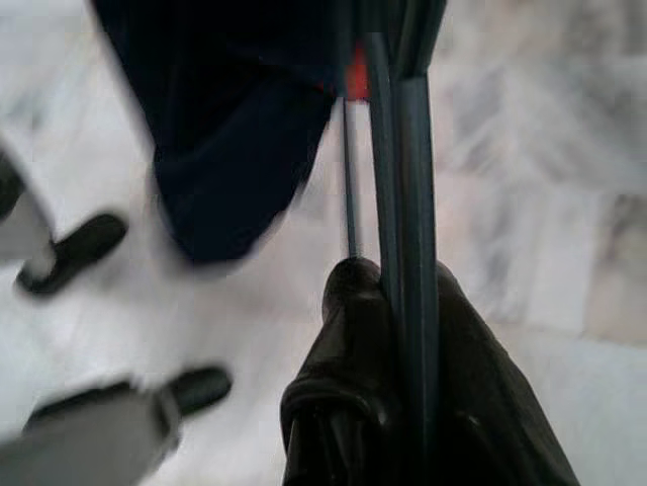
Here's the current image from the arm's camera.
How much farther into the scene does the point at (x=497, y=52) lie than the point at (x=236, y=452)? By about 27.0 cm.
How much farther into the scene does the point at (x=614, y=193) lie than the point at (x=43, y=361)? By about 22.4 cm.
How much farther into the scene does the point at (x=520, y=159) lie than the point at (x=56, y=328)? By about 19.2 cm.
